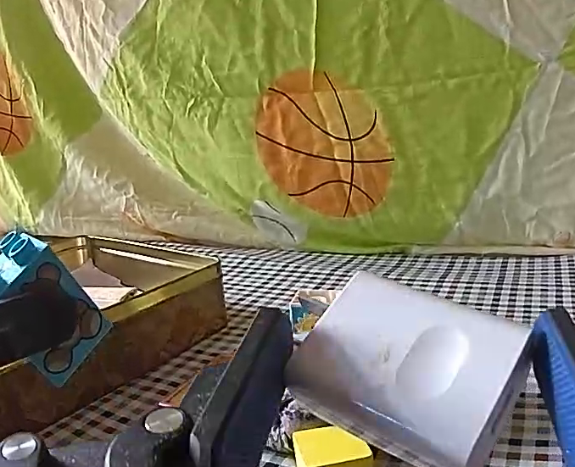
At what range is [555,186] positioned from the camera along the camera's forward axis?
0.483 meters

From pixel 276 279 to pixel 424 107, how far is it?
0.231 meters

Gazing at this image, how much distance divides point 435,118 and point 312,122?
13.1cm

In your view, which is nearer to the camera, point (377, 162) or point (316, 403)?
point (316, 403)

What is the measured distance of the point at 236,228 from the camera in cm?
64.2

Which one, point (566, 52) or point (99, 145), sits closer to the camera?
point (566, 52)

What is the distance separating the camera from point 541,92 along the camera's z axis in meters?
0.466

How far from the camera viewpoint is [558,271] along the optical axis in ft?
1.517

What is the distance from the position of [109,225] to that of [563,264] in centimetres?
57.5

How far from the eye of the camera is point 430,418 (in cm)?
9.8

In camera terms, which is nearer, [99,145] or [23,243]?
[23,243]

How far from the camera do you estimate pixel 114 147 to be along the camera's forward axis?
0.670 metres

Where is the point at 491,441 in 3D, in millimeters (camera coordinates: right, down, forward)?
(40, 44, 96)

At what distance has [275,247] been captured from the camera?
640 mm

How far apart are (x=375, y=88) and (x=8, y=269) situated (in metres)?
0.441

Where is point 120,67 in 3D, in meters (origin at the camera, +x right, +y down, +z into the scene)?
(-0.221, -0.202, 0.619)

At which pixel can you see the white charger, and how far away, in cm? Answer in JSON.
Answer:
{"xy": [412, 383], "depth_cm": 10.4}

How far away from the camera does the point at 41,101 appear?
0.682m
